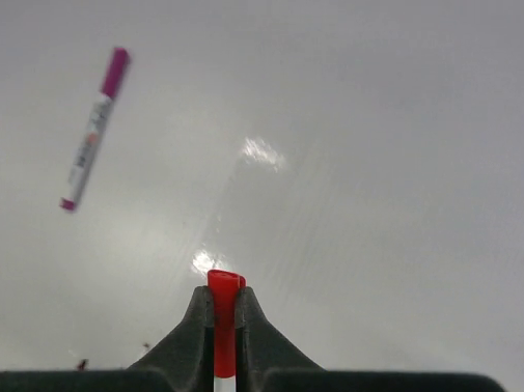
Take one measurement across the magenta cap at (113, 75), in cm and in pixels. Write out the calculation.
Actual size ≈ 4.0 cm
Edges: (107, 95), (123, 49)
Apparent size = √((123 − 107)² + (95 − 49)²) = 49 px
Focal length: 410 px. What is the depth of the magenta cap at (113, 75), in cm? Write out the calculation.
Depth = focal length × actual size / apparent size = 410 × 4.0 / 49 = 33.5 cm
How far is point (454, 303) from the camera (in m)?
0.263
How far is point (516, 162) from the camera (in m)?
0.264
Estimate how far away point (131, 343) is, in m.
0.306
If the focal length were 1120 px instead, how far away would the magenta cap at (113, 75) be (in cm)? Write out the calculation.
Depth = focal length × actual size / apparent size = 1120 × 4.0 / 49 = 91.4 cm
